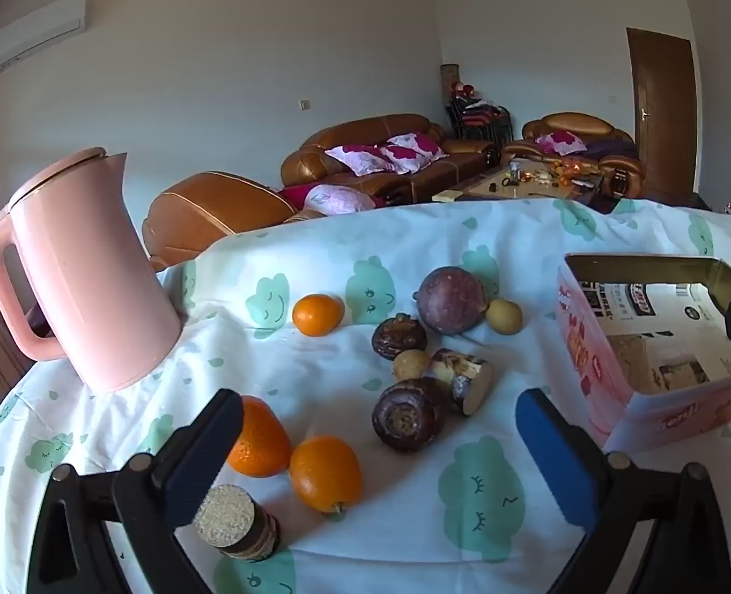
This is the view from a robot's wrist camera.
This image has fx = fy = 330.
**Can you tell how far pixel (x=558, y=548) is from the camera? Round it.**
10 cm.

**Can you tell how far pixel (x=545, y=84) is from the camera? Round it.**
304 cm.

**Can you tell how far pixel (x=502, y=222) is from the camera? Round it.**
27 cm.

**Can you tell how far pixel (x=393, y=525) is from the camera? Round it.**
13 cm.

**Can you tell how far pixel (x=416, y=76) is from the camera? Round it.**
338 cm.

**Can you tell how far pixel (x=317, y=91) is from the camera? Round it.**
253 cm.

